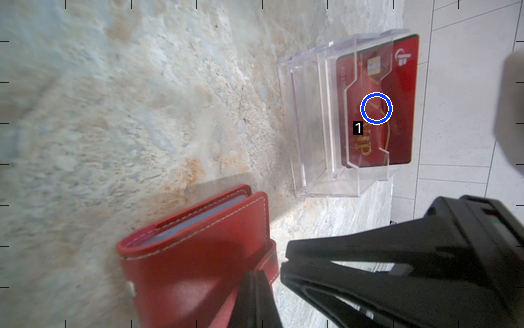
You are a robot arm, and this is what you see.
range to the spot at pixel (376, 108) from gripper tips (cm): 15
